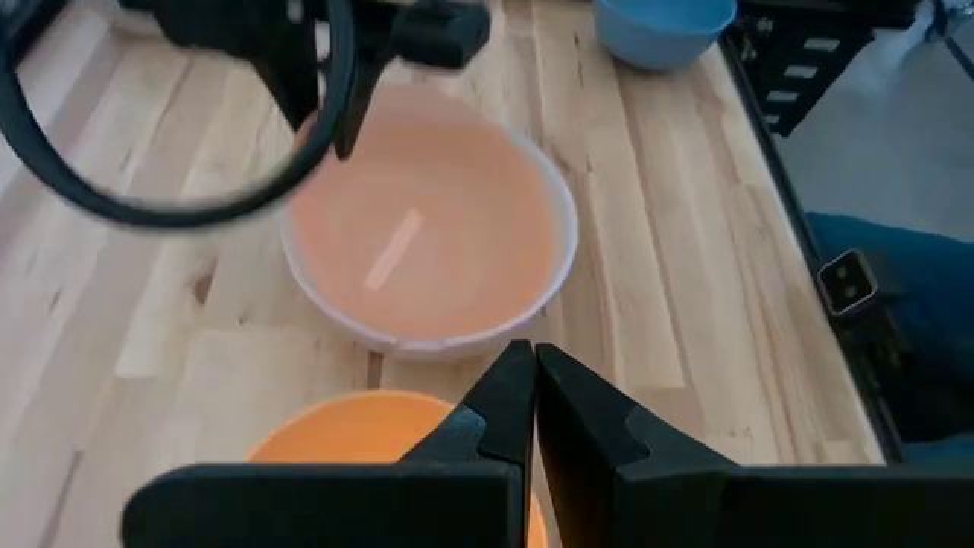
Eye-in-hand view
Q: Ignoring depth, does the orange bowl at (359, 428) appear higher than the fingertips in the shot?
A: no
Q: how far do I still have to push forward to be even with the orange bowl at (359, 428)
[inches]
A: about 5.6 in
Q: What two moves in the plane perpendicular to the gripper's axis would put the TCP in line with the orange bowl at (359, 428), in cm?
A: left 8.7 cm, down 12.4 cm
